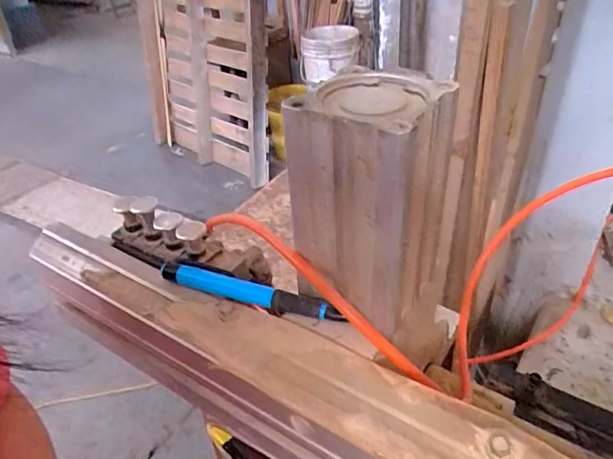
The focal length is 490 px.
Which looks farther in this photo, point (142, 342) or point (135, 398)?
point (135, 398)

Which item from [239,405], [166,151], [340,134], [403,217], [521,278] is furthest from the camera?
[166,151]

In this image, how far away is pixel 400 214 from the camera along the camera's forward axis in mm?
234

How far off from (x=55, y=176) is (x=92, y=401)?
1114 millimetres

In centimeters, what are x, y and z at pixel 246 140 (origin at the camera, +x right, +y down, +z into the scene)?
(-28.9, -42.8, 233.8)

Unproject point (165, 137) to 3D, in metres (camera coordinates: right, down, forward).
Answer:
(-0.703, -0.460, 2.437)

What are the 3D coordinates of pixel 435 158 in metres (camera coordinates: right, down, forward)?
(0.066, -0.037, 0.248)

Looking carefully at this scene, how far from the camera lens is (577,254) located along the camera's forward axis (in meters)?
0.74

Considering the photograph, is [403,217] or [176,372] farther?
[176,372]

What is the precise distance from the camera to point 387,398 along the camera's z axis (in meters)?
0.23

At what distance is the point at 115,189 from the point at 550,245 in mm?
2364

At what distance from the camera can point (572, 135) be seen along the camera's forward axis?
26.40 inches

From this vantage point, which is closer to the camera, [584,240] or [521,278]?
[584,240]

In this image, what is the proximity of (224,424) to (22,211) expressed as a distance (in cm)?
213.1

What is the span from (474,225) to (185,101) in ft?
6.04

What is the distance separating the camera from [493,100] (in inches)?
21.85

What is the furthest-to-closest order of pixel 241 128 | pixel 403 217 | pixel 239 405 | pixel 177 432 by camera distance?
1. pixel 241 128
2. pixel 177 432
3. pixel 239 405
4. pixel 403 217

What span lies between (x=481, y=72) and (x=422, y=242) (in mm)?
313

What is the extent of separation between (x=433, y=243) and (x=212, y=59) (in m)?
2.03

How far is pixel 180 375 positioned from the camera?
31.8cm

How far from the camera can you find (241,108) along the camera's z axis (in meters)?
2.25

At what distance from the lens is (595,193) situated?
692 mm

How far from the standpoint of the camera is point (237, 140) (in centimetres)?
237.3
